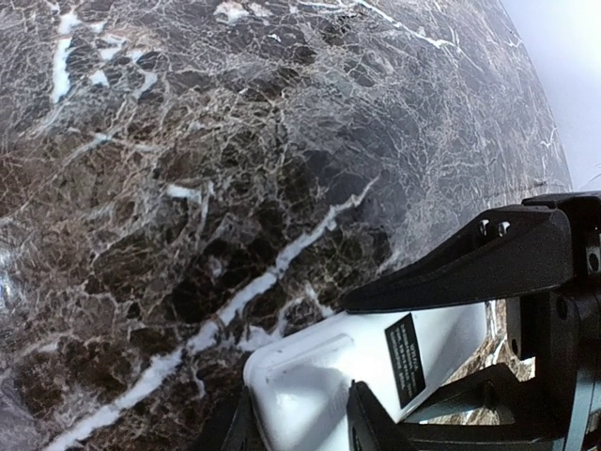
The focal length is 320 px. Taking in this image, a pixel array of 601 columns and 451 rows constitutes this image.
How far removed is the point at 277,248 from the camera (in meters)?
0.112

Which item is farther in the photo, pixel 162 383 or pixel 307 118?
pixel 307 118

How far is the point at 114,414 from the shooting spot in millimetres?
75

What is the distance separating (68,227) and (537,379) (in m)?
0.190

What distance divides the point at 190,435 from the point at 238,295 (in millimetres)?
51

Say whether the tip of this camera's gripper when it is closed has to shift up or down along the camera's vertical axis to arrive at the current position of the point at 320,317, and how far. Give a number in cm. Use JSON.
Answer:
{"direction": "up", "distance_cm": 2.0}

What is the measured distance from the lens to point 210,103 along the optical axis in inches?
4.16

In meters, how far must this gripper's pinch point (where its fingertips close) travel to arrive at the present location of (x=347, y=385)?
0.016

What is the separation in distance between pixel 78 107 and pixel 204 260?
0.212 feet

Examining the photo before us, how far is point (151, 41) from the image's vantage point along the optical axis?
9.6 centimetres

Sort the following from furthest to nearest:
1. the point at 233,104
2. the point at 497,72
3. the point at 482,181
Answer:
the point at 497,72
the point at 482,181
the point at 233,104

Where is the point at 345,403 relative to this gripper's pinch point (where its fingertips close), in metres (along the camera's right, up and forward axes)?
(0.015, -0.004, 0.002)

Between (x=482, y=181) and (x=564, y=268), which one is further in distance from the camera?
(x=482, y=181)

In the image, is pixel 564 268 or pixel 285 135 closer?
pixel 564 268

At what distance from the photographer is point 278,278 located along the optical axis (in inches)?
4.35

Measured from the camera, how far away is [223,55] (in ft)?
0.361

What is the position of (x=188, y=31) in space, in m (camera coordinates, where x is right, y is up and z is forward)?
(-0.040, 0.075, 0.103)

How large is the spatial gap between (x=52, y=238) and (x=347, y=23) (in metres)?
0.170

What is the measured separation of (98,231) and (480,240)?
13.7 centimetres

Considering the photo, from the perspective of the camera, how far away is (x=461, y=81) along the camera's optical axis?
0.214m

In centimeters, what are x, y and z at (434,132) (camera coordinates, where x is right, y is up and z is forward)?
(8.6, 5.7, 17.6)

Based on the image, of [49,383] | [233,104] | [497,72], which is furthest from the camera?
[497,72]

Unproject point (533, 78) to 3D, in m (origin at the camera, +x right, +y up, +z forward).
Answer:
(0.412, 0.253, 0.401)

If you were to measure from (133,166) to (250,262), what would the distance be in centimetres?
4.9

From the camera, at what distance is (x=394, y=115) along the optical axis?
0.516ft

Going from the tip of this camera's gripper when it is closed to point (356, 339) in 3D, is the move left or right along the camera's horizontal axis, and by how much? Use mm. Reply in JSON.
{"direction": "right", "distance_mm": 19}

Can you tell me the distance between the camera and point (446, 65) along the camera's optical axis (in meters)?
0.205
